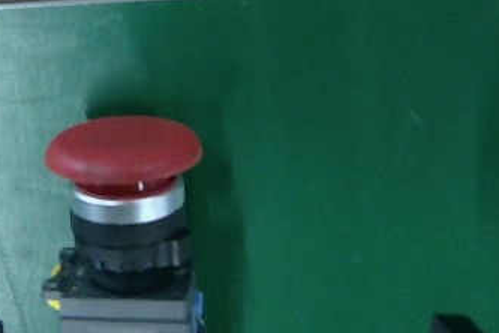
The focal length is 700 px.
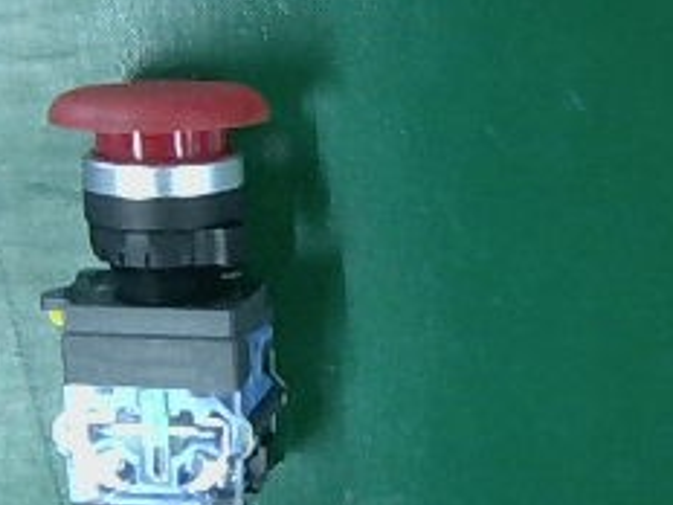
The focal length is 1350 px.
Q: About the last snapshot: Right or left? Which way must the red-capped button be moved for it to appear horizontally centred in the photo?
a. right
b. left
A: a
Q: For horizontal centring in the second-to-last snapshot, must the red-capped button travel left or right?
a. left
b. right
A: b
